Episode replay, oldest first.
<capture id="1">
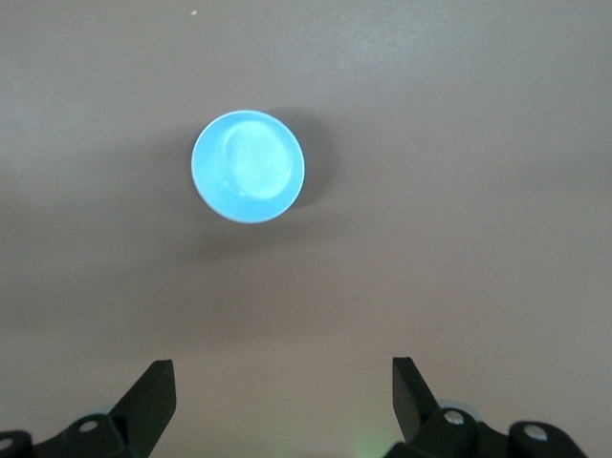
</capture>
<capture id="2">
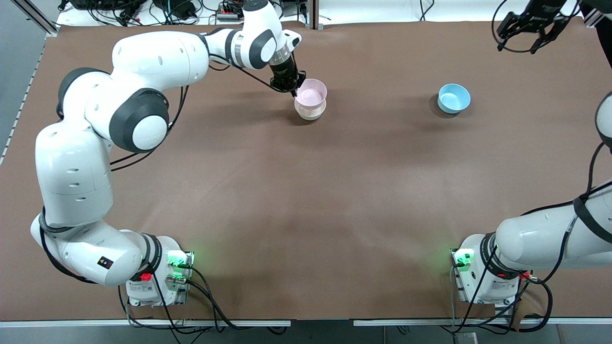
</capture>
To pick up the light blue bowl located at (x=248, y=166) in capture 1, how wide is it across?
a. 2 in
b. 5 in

b

